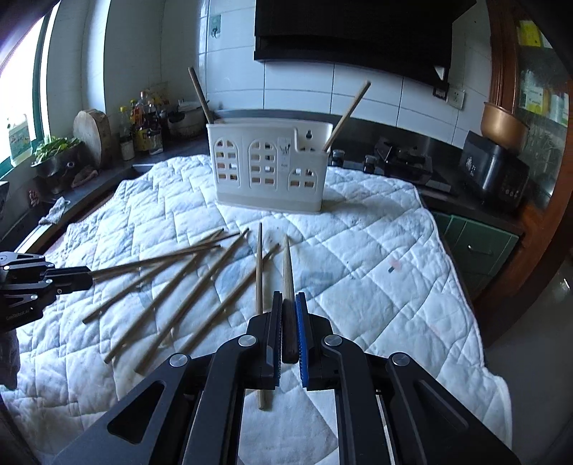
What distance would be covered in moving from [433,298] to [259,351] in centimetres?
24.8

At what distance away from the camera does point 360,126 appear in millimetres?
882

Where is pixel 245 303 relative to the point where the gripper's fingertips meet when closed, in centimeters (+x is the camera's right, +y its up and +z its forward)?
(-4.3, -2.6, 9.2)

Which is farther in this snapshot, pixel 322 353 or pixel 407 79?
pixel 407 79

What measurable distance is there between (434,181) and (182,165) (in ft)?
2.671

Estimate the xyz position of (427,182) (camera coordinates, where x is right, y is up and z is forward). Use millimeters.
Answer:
(467, 201, 599)

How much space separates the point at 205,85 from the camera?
2.935 ft

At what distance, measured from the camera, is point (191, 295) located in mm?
217

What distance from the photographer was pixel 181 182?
45.7 centimetres

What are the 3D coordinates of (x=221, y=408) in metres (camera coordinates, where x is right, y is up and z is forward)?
(-0.018, -0.047, 0.047)

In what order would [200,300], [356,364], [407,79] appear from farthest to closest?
1. [407,79]
2. [200,300]
3. [356,364]

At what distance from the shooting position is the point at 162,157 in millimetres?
704

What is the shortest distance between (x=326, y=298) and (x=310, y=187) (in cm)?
17.9

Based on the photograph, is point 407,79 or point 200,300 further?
point 407,79

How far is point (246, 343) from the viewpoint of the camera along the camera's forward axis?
7.6cm

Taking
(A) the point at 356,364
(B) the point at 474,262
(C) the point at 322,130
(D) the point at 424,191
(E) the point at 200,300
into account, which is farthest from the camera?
(B) the point at 474,262

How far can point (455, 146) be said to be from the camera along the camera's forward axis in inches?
31.17

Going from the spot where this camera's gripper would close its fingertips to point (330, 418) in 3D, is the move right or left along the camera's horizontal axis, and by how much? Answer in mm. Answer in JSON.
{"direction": "right", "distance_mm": 34}

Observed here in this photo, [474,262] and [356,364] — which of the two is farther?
[474,262]

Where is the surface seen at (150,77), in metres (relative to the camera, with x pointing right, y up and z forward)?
(-0.753, 0.930, 0.790)

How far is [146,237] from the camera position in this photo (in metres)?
0.296

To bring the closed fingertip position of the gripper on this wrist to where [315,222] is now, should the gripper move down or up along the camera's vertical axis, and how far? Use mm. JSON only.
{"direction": "up", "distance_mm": 69}

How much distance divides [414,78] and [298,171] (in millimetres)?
866

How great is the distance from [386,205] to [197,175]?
0.426 m

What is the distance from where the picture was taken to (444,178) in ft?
2.180

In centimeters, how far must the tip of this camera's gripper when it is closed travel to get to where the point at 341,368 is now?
6.8

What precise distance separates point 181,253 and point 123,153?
32.61 inches
